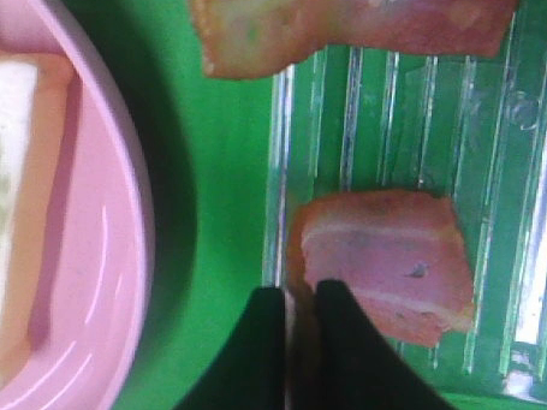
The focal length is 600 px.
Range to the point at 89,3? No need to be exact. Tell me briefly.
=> Estimated at 18 cm.
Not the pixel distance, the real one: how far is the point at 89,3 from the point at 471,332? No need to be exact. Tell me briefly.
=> I get 16 cm.
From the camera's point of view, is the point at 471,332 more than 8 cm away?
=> yes
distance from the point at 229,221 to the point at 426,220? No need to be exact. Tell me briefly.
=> Best guess: 6 cm.
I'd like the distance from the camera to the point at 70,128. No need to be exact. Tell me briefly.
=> Depth: 18 cm.
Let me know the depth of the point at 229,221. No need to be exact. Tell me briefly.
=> That's 20 cm.
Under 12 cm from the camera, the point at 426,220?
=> no
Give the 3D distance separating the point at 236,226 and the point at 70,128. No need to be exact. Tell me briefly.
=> ~6 cm
